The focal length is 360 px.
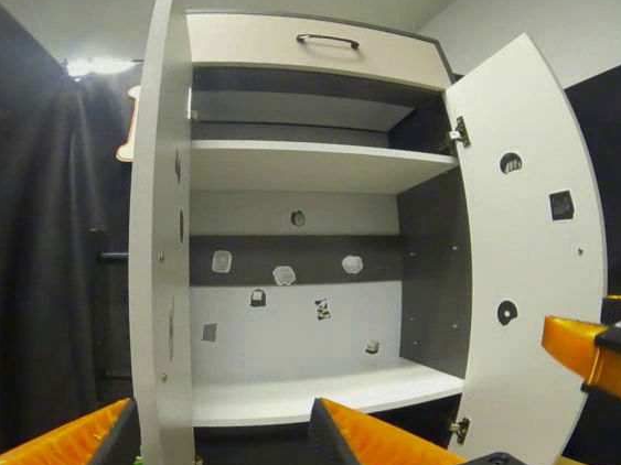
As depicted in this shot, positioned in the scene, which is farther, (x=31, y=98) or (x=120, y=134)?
(x=120, y=134)

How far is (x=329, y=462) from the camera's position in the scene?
0.110 metres

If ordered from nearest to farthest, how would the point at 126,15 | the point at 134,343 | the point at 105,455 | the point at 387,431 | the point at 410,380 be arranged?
1. the point at 105,455
2. the point at 387,431
3. the point at 134,343
4. the point at 410,380
5. the point at 126,15

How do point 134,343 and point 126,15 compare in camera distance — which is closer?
point 134,343

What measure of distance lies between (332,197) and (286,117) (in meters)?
0.216

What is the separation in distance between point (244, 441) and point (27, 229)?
0.756 meters

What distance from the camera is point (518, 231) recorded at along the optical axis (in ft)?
1.459

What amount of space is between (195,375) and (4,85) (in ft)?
2.783

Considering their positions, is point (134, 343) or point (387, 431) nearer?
point (387, 431)

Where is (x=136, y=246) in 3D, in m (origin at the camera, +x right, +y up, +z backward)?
(-0.099, -0.009, -0.183)

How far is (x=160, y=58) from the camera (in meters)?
0.209

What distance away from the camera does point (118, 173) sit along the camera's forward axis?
0.853 m

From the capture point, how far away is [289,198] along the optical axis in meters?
0.722

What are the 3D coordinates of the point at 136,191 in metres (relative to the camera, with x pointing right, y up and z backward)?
(-0.102, 0.029, -0.189)

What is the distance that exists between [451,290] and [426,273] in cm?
9.1

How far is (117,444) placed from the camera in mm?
96

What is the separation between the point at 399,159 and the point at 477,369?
0.411 m

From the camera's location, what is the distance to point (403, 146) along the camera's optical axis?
757mm

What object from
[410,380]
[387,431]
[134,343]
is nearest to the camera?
[387,431]

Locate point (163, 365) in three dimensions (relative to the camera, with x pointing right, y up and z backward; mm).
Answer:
(-94, -101, -204)

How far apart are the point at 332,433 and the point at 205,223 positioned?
0.607 m

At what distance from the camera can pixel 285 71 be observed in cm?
52.6

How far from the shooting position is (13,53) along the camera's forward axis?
496 mm
